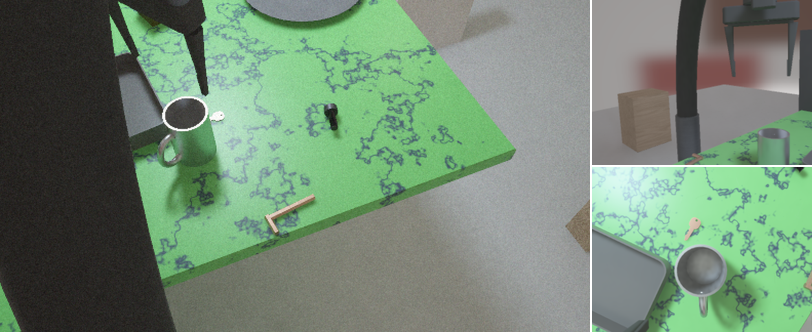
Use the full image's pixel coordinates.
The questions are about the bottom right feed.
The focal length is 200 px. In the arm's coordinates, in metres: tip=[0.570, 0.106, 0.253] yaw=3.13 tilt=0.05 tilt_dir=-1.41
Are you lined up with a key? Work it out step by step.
Key: pixel (692, 227)
Going straight down, the gripper lands at: (720, 280)
Gap right in the picture ≈ -0.044 m
Gap up in the picture ≈ 0.091 m
Picture right, in the arm's axes = (cos(yaw), sin(yaw)) = (cos(3.13), sin(3.13)) = (-1.000, 0.012)
Picture up, in the arm's axes = (-sin(yaw), cos(yaw)) = (-0.012, -1.000)
Move = gap right × picture right + gap up × picture up = -0.044 × (-1.000, 0.012) + 0.091 × (-0.012, -1.000) = (0.043, -0.092) m
Goal = tip + move = (0.570, 0.106) + (0.043, -0.092) = (0.613, 0.014) m
Length of the move = √(0.043² + (-0.092)²) = 0.102 m
Lined up (within 0.02 m)? 0.102 ≥ 0.02, so no
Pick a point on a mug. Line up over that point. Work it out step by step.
Mug: pixel (700, 273)
Going straight down, the gripper lands at: (720, 280)
Gap right in the picture ≈ -0.032 m
Gap up in the picture ≈ 0.015 m
Picture right, in the arm's axes = (cos(yaw), sin(yaw)) = (cos(3.13), sin(3.13)) = (-1.000, 0.012)
Picture up, in the arm's axes = (-sin(yaw), cos(yaw)) = (-0.012, -1.000)
Move = gap right × picture right + gap up × picture up = -0.032 × (-1.000, 0.012) + 0.015 × (-0.012, -1.000) = (0.032, -0.015) m
Goal = tip + move = (0.570, 0.106) + (0.032, -0.015) = (0.602, 0.091) m
Length of the move = √(0.032² + (-0.015)²) = 0.035 m
Lined up already (within 0.02 m)? 0.035 ≥ 0.02, so no
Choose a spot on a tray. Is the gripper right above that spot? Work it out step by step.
Tray: pixel (609, 277)
Going straight down, the gripper lands at: (720, 280)
Gap right in the picture ≈ -0.188 m
Gap up in the picture ≈ 0.011 m
Picture right, in the arm's axes = (cos(yaw), sin(yaw)) = (cos(3.13), sin(3.13)) = (-1.000, 0.012)
Picture up, in the arm's axes = (-sin(yaw), cos(yaw)) = (-0.012, -1.000)
Move = gap right × picture right + gap up × picture up = -0.188 × (-1.000, 0.012) + 0.011 × (-0.012, -1.000) = (0.188, -0.013) m
Goal = tip + move = (0.570, 0.106) + (0.188, -0.013) = (0.758, 0.093) m
Length of the move = √(0.188² + (-0.013)²) = 0.188 m
Lined up (within 0.02 m)? 0.188 ≥ 0.02, so no
